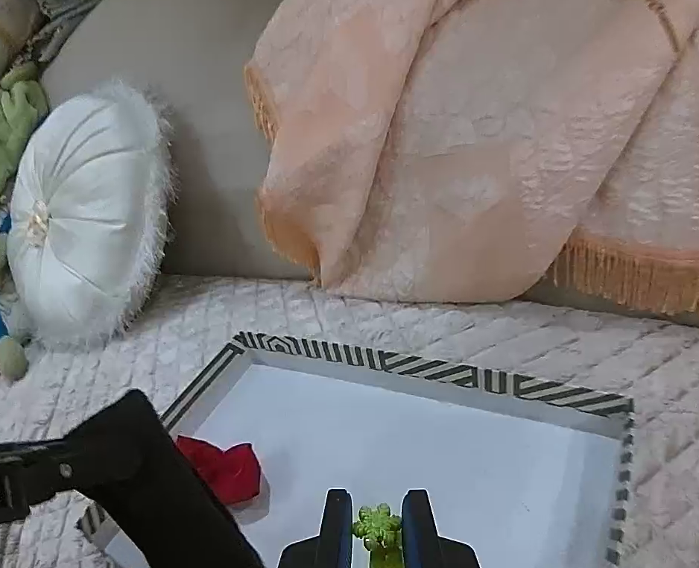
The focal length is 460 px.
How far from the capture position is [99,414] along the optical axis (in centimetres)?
17.2

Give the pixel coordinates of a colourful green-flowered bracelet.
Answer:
(378,530)

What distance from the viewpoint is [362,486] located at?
0.904ft

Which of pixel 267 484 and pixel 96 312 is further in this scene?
pixel 96 312

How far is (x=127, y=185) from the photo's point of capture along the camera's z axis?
20.14 inches

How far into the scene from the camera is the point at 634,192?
29.4cm

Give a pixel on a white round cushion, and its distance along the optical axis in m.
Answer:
(86, 217), 0.508 m

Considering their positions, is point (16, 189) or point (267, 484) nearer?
point (267, 484)

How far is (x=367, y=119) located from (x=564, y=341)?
0.836 ft

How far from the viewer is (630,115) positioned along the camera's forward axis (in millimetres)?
272

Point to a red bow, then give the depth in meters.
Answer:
[224,466], 0.286 meters

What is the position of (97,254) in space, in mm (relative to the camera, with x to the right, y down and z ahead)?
(-308, -51, 510)

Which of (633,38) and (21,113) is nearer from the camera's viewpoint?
(633,38)

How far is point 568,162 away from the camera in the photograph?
0.307m

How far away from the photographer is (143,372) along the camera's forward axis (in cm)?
47.5

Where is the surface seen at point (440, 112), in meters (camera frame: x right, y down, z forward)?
(0.075, -0.152, 0.375)

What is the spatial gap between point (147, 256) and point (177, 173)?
14.4 centimetres

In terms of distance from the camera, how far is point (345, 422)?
32.9cm

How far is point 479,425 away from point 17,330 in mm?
737

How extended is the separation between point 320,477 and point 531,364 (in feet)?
0.603
